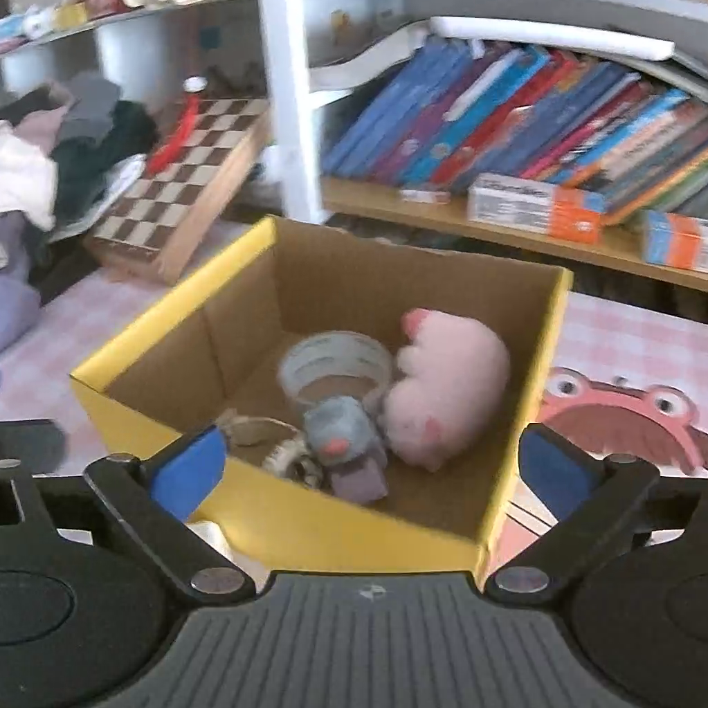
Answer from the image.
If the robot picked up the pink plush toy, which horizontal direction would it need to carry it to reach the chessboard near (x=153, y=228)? left
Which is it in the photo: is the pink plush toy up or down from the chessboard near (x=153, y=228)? down
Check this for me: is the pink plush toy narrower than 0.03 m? no
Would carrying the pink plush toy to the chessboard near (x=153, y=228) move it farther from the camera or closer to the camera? farther
